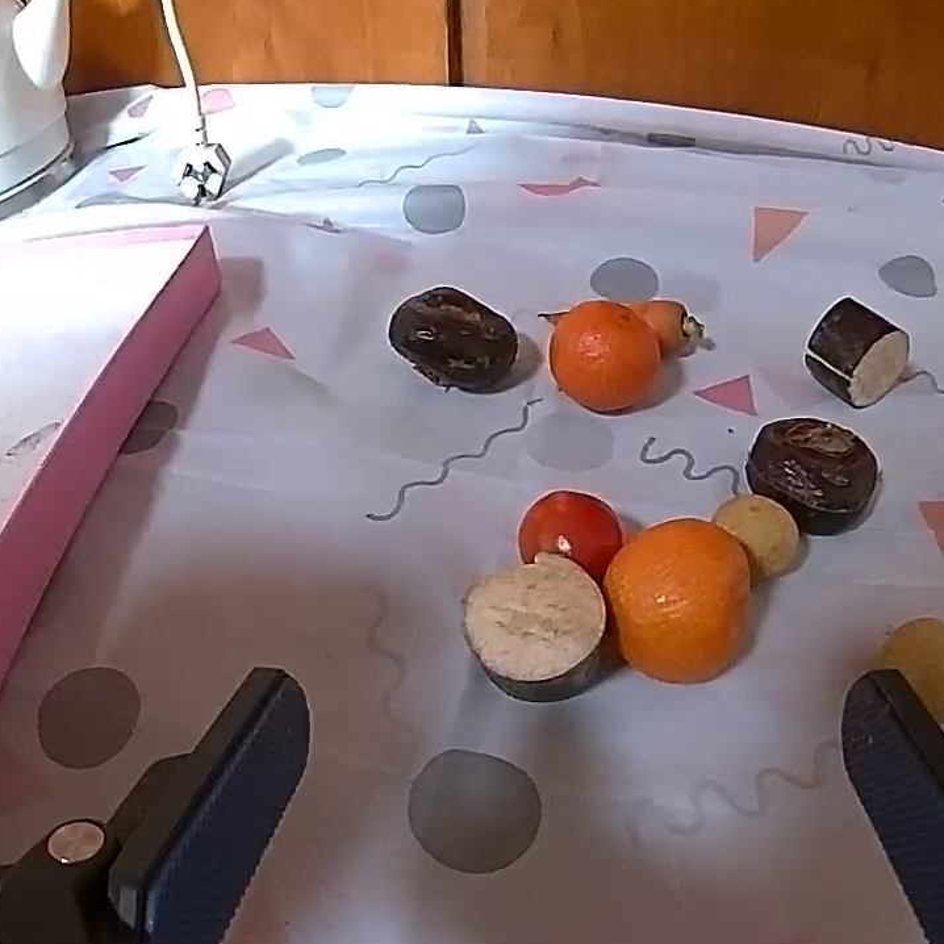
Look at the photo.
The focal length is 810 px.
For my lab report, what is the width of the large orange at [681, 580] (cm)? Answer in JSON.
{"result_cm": 3.3}
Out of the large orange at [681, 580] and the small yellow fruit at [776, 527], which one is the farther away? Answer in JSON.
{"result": "small yellow fruit"}
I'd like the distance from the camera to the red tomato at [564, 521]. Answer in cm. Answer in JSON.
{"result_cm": 21.7}
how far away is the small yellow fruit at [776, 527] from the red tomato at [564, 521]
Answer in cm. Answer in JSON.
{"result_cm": 6.0}
